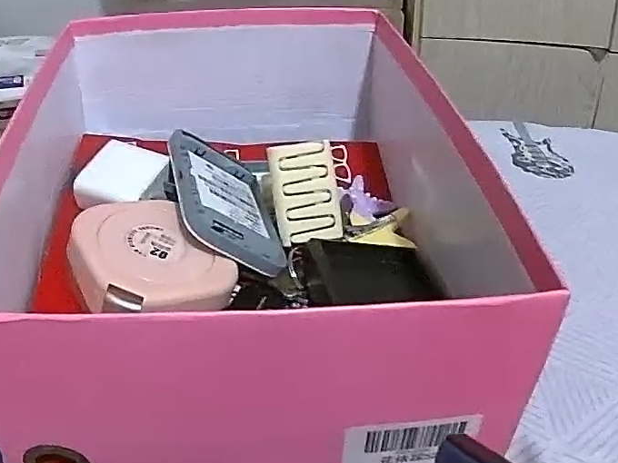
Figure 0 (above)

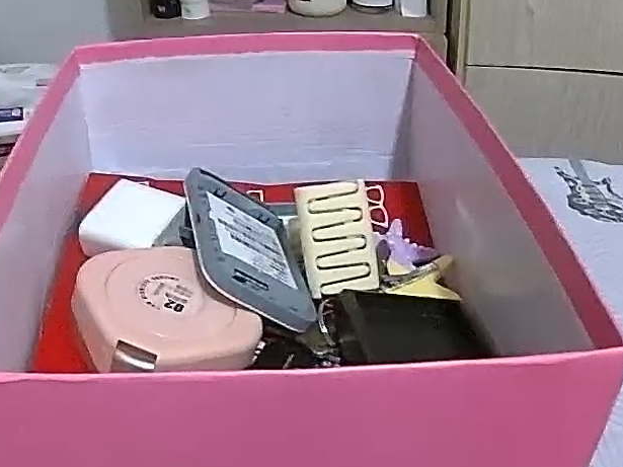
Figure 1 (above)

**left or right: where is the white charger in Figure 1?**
left

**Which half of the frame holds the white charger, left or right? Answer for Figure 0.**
left

